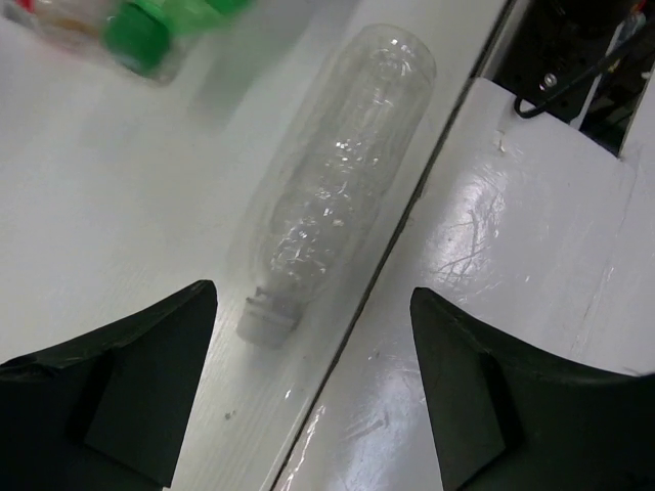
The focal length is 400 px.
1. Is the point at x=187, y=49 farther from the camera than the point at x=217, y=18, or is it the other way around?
Depth comparison of the point at x=187, y=49 and the point at x=217, y=18: the farther is the point at x=187, y=49.
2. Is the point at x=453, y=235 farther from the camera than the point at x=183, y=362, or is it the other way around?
Depth comparison of the point at x=453, y=235 and the point at x=183, y=362: the farther is the point at x=453, y=235.
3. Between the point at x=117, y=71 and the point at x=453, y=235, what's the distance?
distance from the point at x=117, y=71 to the point at x=453, y=235 is roughly 26.6 cm
